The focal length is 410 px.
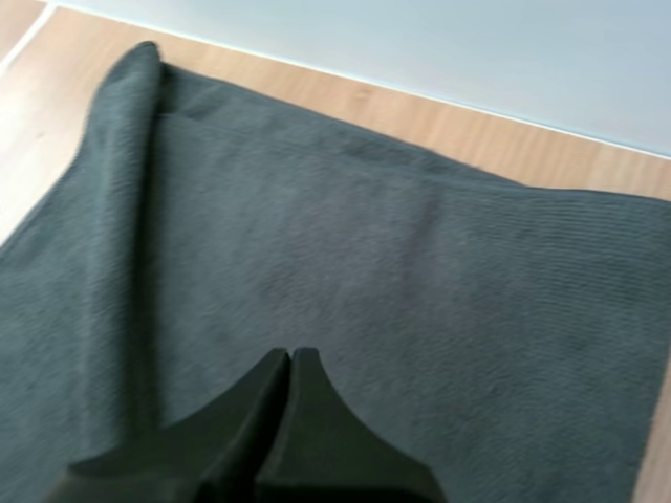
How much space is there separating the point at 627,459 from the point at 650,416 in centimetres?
1.9

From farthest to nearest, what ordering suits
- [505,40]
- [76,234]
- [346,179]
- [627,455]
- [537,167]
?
[76,234] > [346,179] > [537,167] > [505,40] > [627,455]

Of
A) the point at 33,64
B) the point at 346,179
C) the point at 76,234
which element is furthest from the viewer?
the point at 33,64

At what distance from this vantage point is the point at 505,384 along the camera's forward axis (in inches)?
6.62

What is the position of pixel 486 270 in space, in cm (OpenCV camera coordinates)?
(6.8, 0.7, 18.6)

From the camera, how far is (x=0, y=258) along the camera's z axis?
270mm

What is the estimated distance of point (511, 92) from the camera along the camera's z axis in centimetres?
19.6

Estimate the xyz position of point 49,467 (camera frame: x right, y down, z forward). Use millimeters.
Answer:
(-151, 111, 209)

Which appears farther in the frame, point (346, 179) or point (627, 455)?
point (346, 179)

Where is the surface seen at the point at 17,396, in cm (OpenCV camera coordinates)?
(-18.4, 8.1, 22.9)

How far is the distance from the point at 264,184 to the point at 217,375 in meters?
0.108

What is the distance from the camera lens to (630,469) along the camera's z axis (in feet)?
0.487

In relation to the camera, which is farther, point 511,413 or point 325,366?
point 325,366

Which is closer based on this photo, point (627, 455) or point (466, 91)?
point (627, 455)

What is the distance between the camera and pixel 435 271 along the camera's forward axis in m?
0.193

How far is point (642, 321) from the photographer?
0.534 feet

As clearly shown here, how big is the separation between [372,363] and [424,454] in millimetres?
43

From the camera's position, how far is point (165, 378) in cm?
21.0

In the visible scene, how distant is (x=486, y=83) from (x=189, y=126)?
18.5 cm

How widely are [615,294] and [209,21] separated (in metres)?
0.290

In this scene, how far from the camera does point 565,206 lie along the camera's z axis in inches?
7.39

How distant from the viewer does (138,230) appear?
0.247 metres

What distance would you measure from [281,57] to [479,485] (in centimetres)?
26.5
